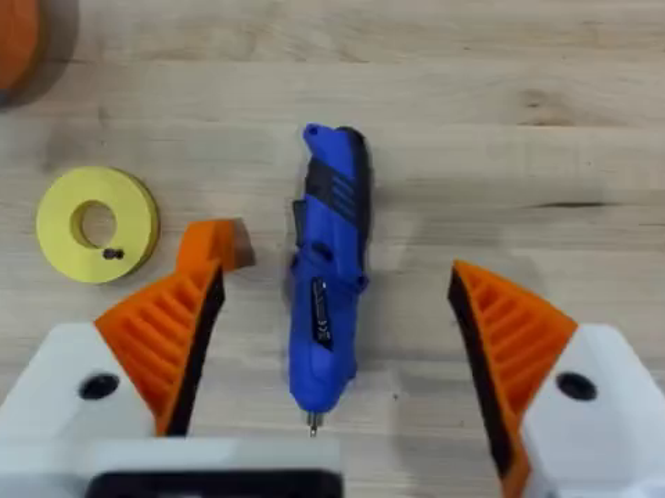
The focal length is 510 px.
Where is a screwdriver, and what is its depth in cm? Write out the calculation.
Location: (329, 299)
Endpoints: (318, 427), (338, 127)
Span in pixels = sqrt((338 - 318)**2 + (427 - 127)**2) = 301 px
True span ~ 21.7 cm
Distance from the camera = focal length * true span / span in pixels = 510 * 21.7 / 301 = 36.8 cm
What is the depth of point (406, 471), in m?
0.389
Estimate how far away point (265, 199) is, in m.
0.388
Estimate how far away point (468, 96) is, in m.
0.378
